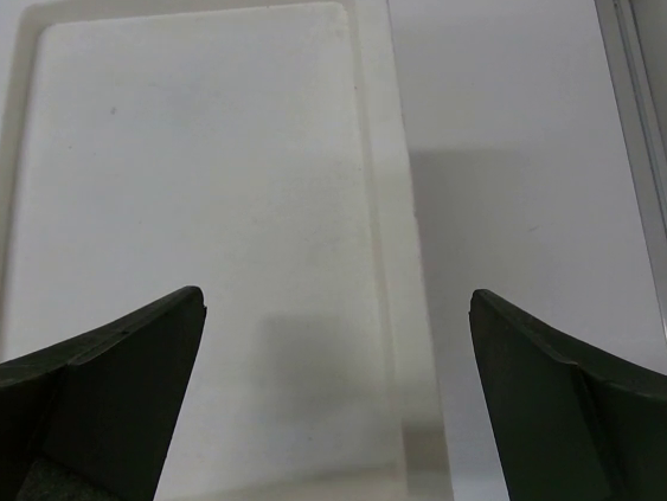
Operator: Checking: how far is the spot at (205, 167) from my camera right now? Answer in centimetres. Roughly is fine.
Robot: 22 cm
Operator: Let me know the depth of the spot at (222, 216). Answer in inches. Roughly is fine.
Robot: 9 in
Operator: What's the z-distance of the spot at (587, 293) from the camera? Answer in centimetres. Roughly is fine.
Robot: 44 cm
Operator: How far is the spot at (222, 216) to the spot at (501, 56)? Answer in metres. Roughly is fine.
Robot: 0.43 m
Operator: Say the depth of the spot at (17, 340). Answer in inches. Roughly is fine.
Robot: 8 in
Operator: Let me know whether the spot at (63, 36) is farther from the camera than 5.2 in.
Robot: yes
